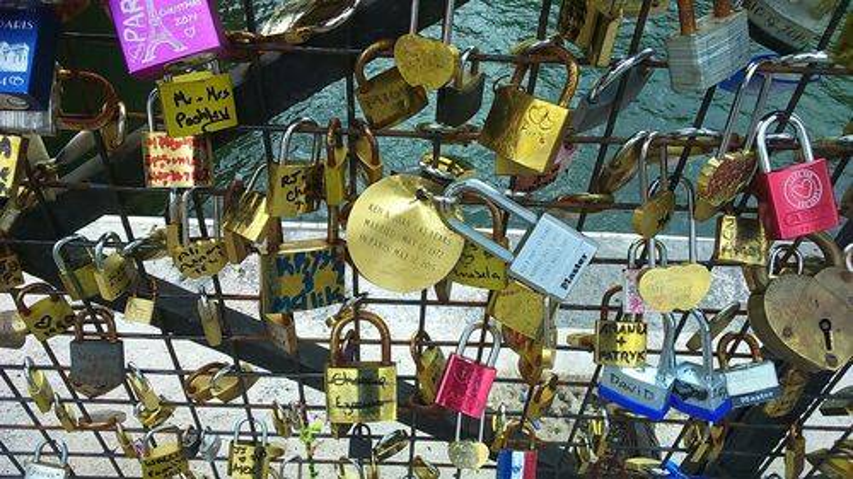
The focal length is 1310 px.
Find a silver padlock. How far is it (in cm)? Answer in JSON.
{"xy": [534, 249], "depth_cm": 74.0}
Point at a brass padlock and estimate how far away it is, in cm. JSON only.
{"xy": [113, 270], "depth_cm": 83.3}
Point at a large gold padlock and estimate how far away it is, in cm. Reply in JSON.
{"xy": [531, 116], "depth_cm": 71.8}
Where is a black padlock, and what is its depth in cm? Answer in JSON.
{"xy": [461, 94], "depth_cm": 74.9}
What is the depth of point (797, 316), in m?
0.82
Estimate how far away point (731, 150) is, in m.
0.79
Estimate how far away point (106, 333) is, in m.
0.92
